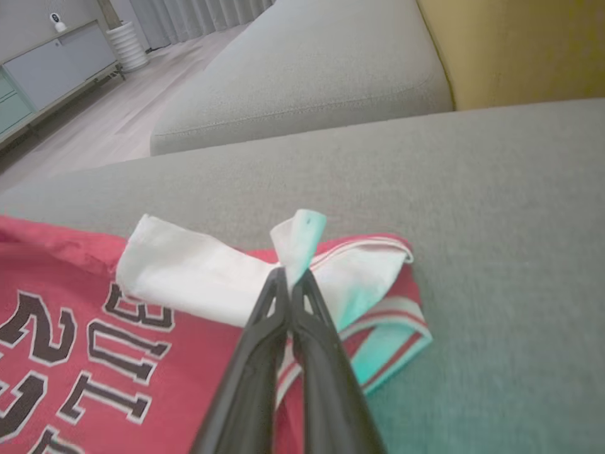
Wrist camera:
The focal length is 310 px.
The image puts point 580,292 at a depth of 5.9 inches.
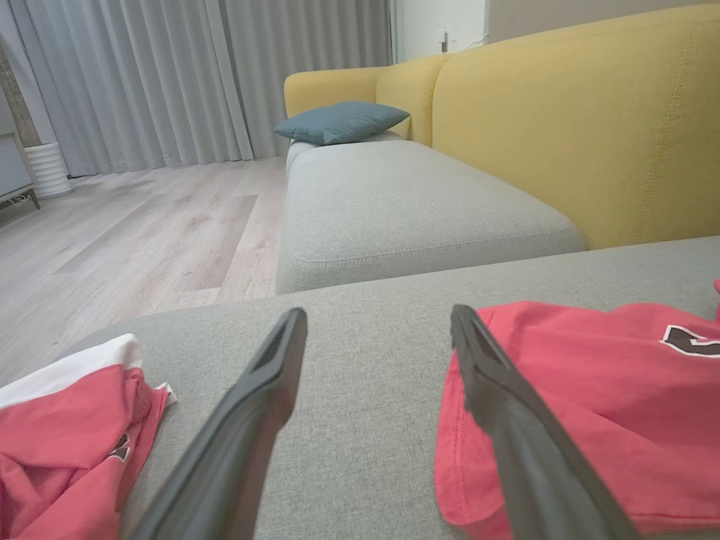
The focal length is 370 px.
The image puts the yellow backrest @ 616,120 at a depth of 23.8 inches.
